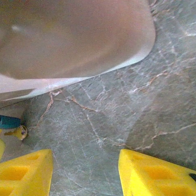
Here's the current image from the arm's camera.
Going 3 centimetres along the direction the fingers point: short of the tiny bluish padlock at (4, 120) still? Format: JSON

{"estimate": true}

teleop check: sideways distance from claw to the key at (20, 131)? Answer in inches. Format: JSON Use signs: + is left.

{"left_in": 2.5}

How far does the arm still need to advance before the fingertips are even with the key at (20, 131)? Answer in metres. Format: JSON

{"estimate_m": 0.056}

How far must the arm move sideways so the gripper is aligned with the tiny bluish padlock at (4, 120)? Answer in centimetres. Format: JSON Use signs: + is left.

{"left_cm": 7.3}

